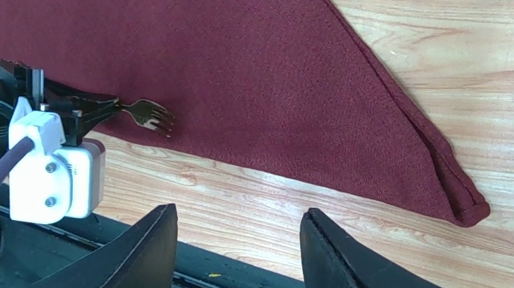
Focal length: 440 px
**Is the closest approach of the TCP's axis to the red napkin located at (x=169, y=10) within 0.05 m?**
No.

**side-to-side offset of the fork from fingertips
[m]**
Left 0.079 m.

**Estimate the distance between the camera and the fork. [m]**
Roughly 0.376 m.

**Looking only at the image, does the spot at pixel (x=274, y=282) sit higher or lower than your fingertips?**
Lower.

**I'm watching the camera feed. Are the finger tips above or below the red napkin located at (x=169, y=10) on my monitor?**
Below.

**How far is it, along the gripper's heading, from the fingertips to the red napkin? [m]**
Roughly 0.246 m.

